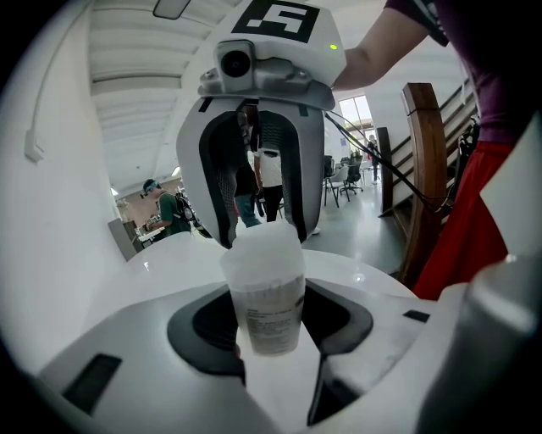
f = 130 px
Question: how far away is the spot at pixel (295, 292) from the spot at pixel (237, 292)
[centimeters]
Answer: 3.2 centimeters or so.

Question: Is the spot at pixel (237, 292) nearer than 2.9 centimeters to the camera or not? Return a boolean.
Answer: false

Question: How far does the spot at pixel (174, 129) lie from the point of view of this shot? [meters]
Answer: Roughly 1.858 meters.

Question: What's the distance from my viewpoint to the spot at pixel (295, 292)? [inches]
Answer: About 2.6 inches.

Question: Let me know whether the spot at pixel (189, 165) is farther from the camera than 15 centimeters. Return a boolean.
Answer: false

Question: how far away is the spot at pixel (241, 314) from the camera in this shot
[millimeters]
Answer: 66 millimeters from the camera.

